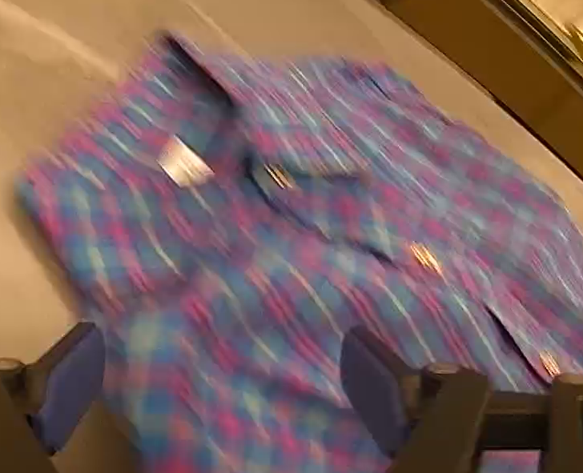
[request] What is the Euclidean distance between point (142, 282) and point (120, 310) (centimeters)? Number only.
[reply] 1.2
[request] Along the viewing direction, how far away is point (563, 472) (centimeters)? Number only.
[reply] 6.8
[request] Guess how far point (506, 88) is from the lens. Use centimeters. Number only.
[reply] 162.4
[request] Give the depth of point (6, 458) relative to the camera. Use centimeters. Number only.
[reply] 6.8
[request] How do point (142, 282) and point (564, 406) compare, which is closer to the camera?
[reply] point (564, 406)
